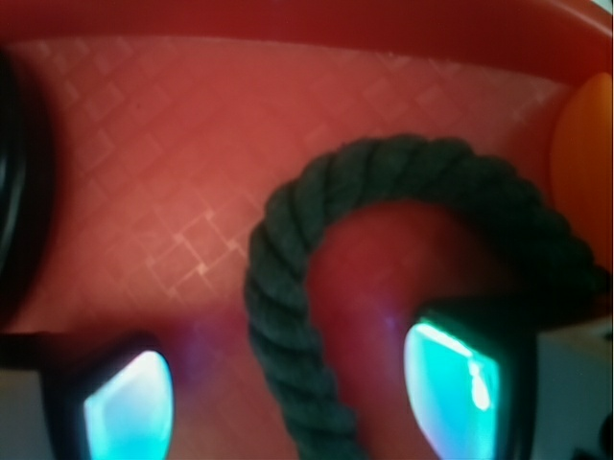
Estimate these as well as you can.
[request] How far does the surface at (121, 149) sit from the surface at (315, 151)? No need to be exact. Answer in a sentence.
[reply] A straight line from the surface at (315, 151) to the surface at (121, 149) would be 4cm long.
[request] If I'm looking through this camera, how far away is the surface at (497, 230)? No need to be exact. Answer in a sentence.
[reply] The camera sees the surface at (497, 230) at a depth of 6cm.
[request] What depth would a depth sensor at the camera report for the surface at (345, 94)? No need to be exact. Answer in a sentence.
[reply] The surface at (345, 94) is at a depth of 7cm.
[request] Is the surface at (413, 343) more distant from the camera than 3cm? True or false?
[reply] True.
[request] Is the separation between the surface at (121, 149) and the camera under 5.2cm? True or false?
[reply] False.
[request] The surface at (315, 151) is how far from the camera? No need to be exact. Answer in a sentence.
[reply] The distance between the lens and the surface at (315, 151) is 7cm.
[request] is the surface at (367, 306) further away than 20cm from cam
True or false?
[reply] False.
